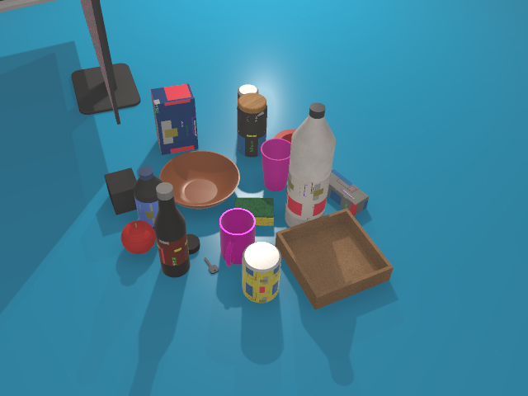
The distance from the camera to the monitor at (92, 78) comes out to 158.3 cm.
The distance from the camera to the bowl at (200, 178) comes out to 131.2 cm.
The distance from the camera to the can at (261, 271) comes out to 99.8 cm.
